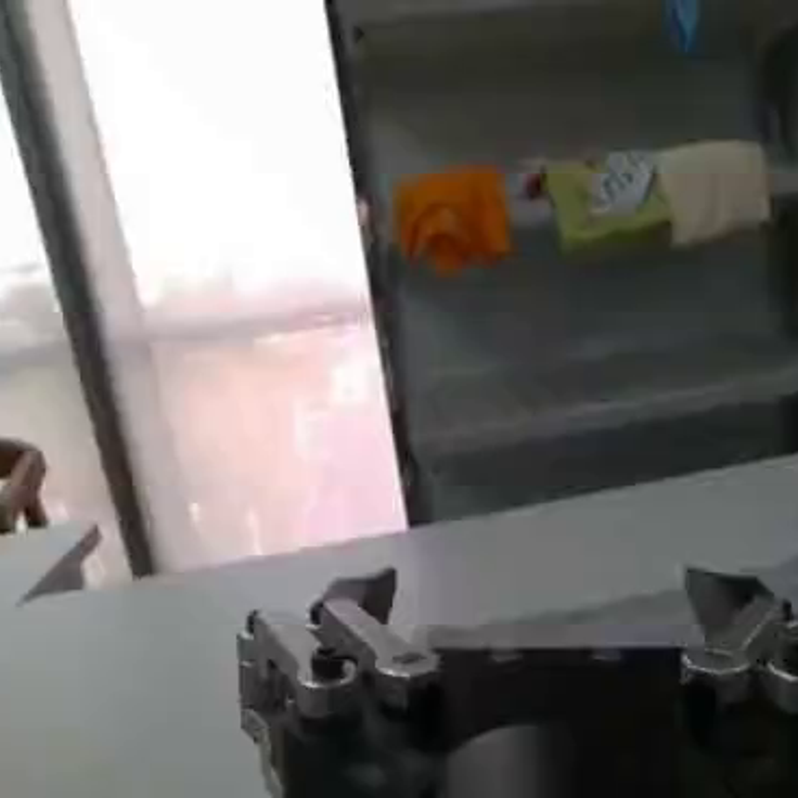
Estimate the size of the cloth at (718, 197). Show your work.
Actual span ~ 15.8 cm
Edge pixels: (705, 142), (727, 233)
Span in the image = sqrt((727 - 705)**2 + (233 - 142)**2) = 94 px
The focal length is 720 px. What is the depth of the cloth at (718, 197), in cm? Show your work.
Depth = focal length * actual span / span in the image = 720 * 15.8 / 94 = 121.0 cm
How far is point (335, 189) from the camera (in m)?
1.661
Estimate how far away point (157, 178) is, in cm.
163.7
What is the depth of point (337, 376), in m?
1.759
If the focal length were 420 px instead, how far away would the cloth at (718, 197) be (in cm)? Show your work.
Depth = focal length * actual span / span in the image = 420 * 15.8 / 94 = 70.6 cm
